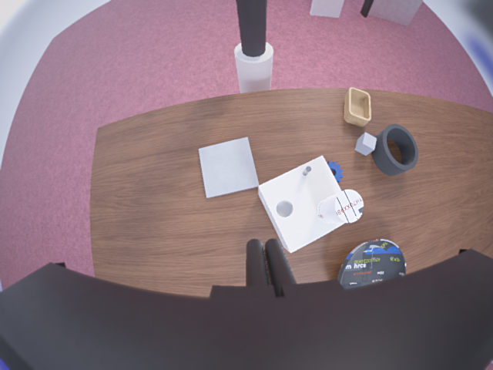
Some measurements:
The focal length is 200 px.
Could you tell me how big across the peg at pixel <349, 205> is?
Roughly 0.035 m.
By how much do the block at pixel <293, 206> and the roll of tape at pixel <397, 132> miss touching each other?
Roughly 0.133 m.
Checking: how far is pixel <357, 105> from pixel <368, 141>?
Roughly 0.104 m.
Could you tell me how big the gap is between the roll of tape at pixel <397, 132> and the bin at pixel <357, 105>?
Roughly 0.032 m.
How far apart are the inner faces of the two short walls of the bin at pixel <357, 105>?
Roughly 0.068 m.
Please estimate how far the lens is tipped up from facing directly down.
Roughly 12 deg.
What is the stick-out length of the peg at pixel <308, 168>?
Roughly 0.021 m.
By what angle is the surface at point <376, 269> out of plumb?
Roughly 90 deg.
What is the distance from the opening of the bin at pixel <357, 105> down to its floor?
Roughly 0.026 m.
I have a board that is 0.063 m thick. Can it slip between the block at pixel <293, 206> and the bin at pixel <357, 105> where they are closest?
Yes.
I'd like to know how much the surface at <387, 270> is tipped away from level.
Roughly 40 deg.
